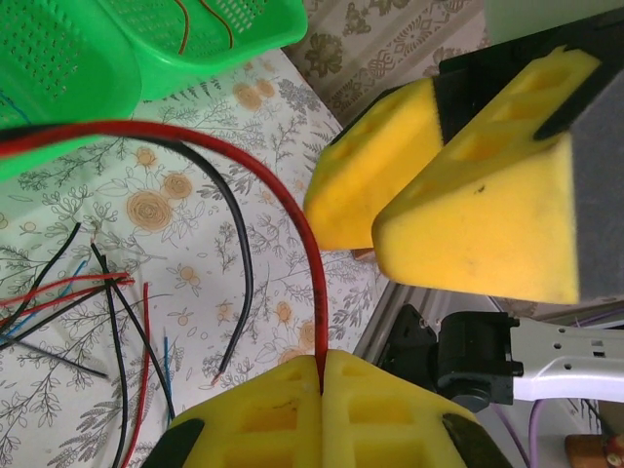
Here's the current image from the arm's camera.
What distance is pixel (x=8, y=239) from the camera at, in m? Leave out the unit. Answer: 0.264
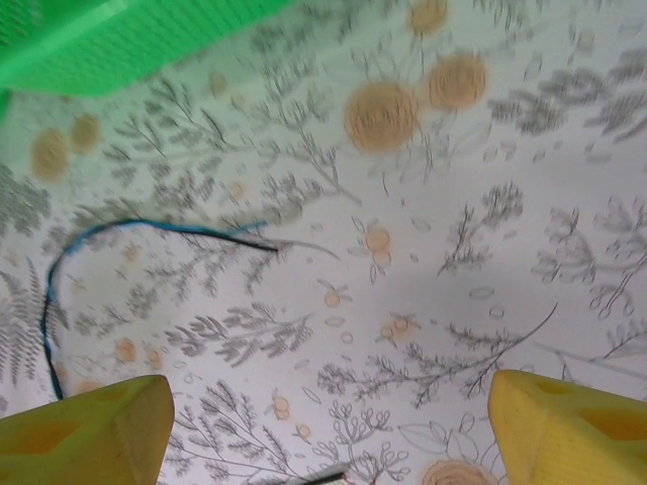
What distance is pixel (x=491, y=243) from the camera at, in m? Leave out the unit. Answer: 0.192
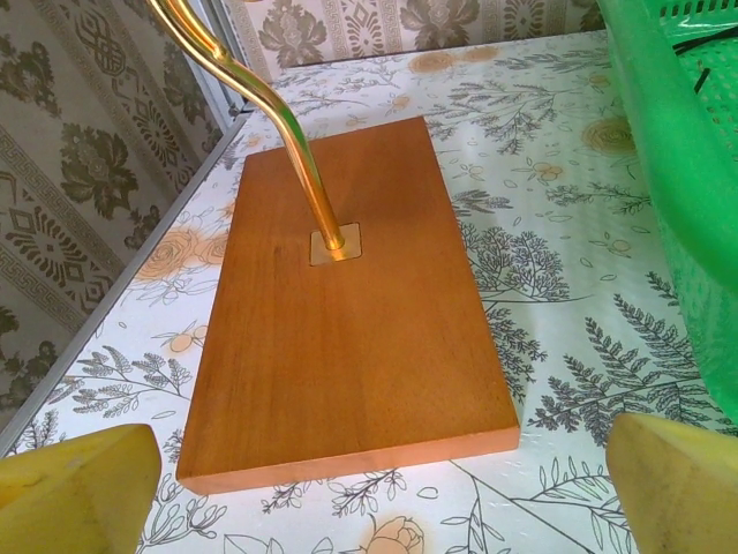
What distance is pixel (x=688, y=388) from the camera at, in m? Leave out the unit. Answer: 0.158
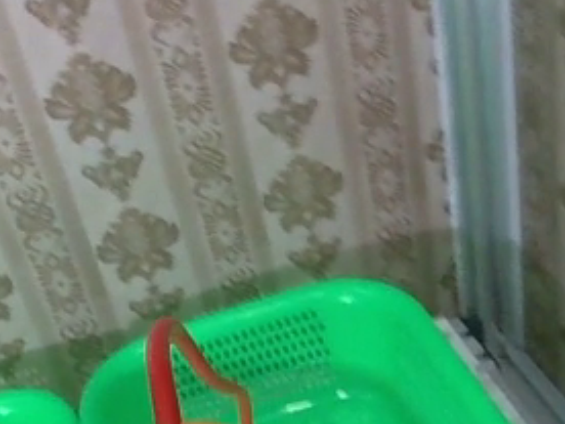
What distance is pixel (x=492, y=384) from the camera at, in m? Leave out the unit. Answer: 0.739
